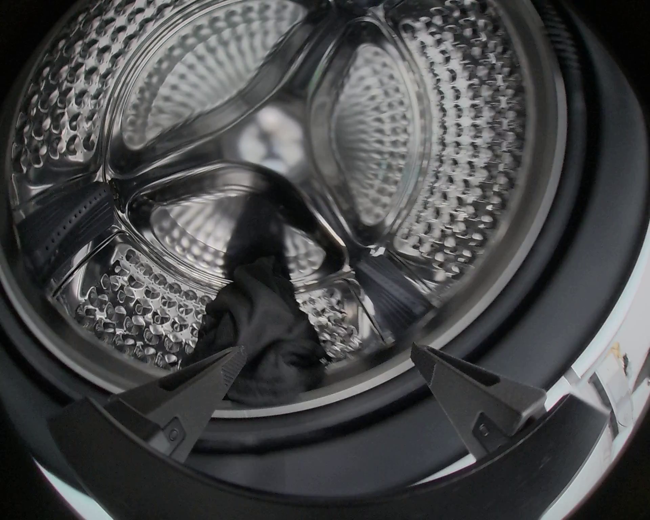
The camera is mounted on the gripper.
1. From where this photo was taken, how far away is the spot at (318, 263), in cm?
31.1 cm
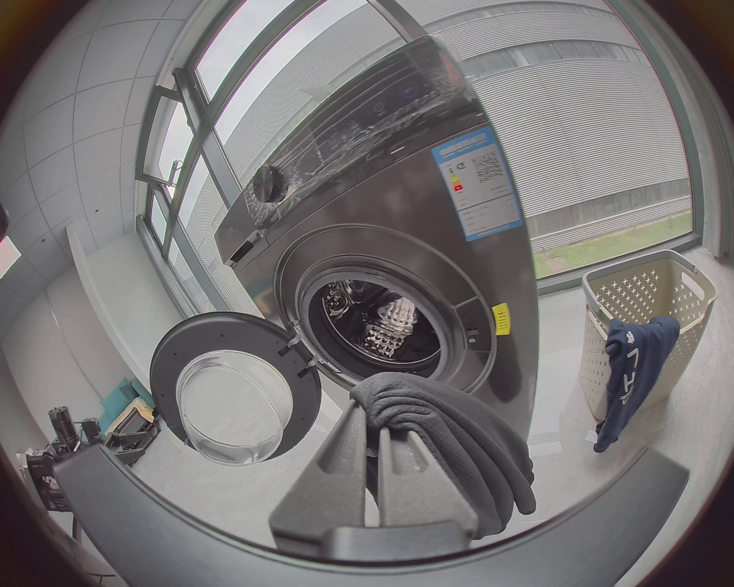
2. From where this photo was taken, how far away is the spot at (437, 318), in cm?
28.9 cm
